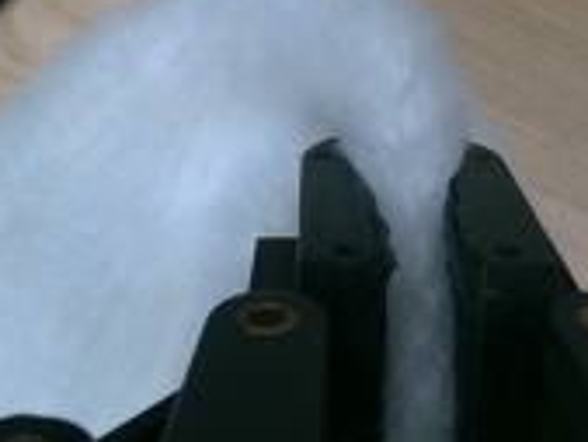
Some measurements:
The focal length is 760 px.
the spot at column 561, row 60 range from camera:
0.148 meters.
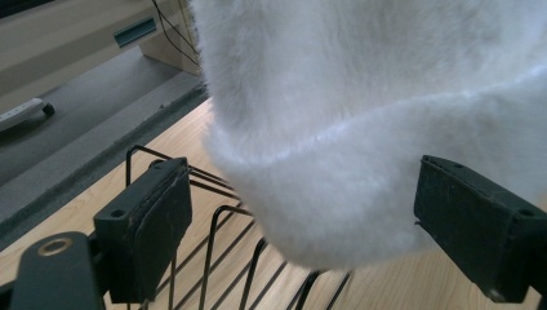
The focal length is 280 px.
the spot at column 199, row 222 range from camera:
0.356 meters.
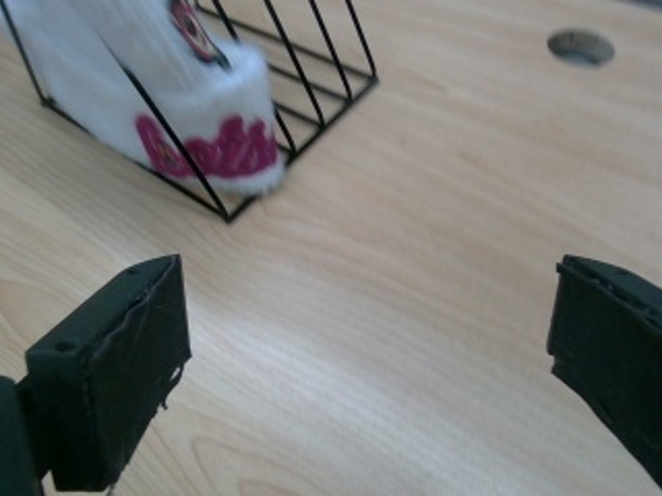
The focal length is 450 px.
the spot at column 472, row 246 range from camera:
0.249 meters.
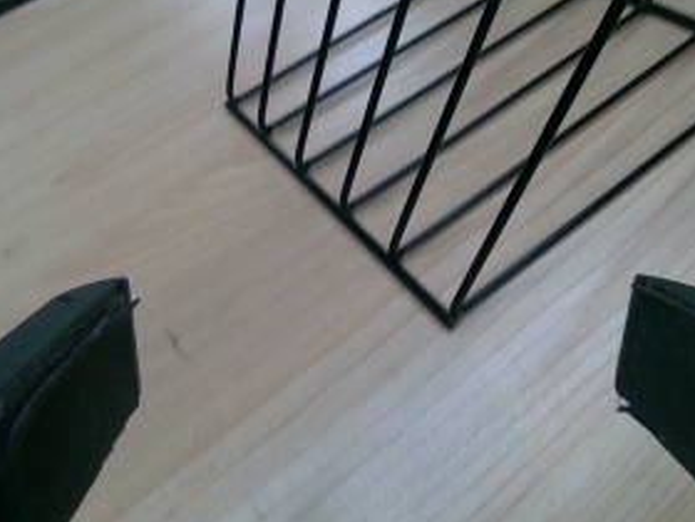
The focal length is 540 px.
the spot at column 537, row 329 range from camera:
0.186 meters.
